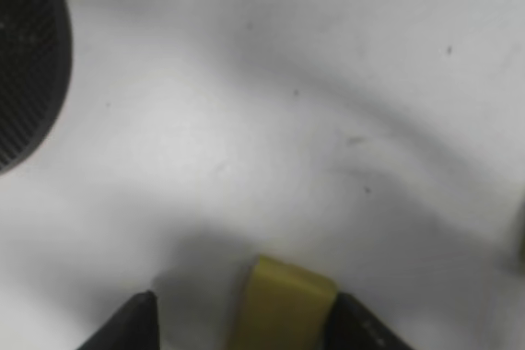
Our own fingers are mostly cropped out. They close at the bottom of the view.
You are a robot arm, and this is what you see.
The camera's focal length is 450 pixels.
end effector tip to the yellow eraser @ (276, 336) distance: 0.4 inches
